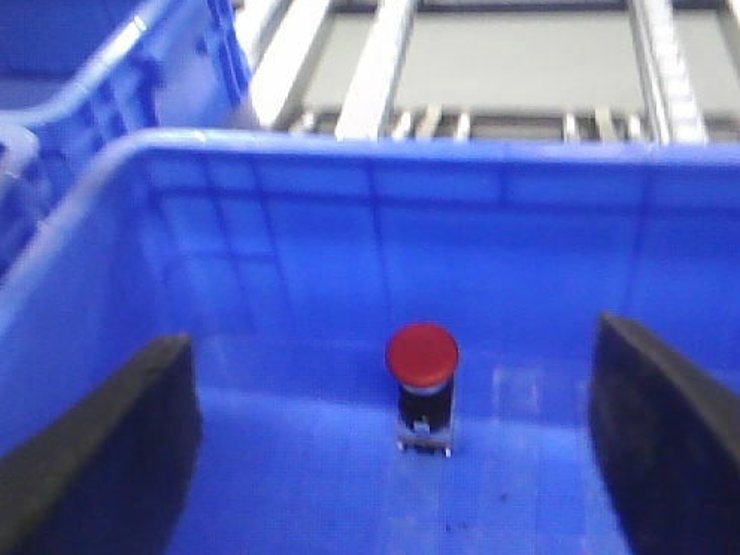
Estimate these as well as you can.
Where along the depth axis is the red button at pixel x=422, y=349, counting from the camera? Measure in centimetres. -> 37.1
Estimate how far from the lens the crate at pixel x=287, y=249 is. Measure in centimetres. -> 41.8
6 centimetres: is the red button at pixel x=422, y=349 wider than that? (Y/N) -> N
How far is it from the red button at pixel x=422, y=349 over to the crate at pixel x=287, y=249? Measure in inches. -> 3.9
